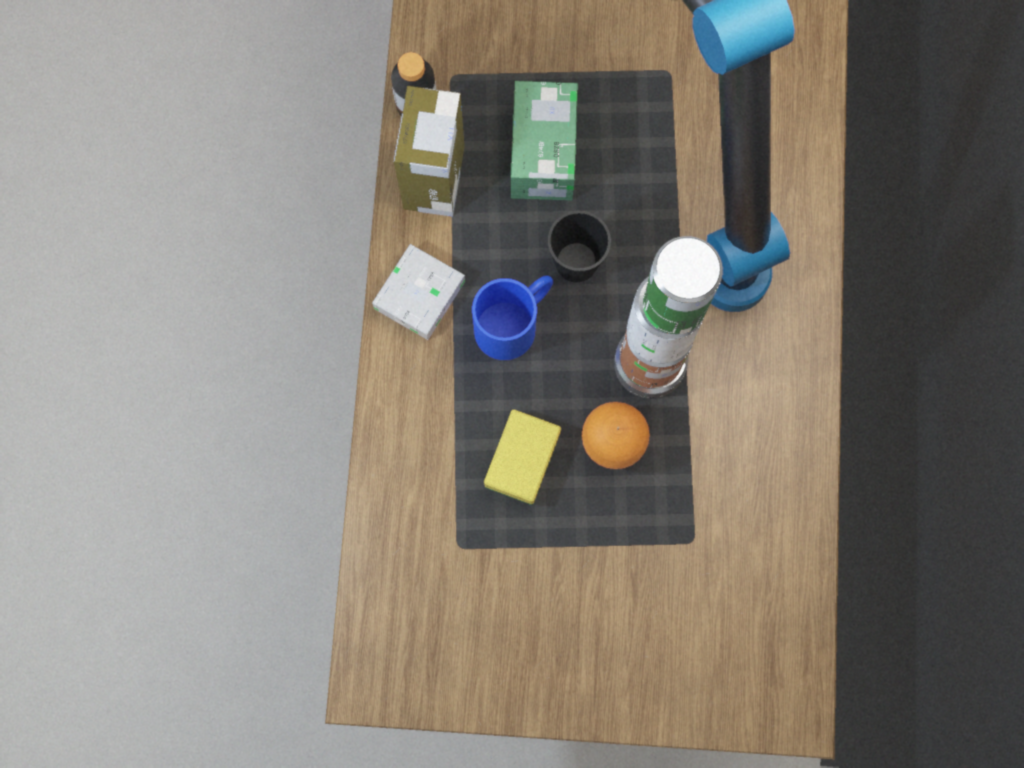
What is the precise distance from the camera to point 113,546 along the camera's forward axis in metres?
2.374

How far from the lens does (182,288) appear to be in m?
2.472

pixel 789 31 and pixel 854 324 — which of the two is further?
pixel 854 324

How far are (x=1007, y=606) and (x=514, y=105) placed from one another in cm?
79.7

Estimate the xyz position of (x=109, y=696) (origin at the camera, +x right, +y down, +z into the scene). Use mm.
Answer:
(-620, 481, 2321)

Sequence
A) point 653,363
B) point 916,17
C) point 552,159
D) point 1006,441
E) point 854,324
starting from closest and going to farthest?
point 1006,441 < point 653,363 < point 552,159 < point 916,17 < point 854,324

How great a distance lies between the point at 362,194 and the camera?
2510 mm

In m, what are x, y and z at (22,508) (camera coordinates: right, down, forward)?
(-0.776, 0.197, 2.388)

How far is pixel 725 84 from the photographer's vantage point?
144.6 centimetres

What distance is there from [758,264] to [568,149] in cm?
27.2

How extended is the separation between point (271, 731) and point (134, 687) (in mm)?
224

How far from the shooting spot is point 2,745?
2.304m

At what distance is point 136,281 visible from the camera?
2.475m

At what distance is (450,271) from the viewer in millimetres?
1790

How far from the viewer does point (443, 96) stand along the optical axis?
1.700 meters

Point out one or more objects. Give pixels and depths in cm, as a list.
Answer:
- sponge (522, 457): 173.4 cm
- mug (507, 316): 180.0 cm

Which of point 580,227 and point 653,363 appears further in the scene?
point 580,227

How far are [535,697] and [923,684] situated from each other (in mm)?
452
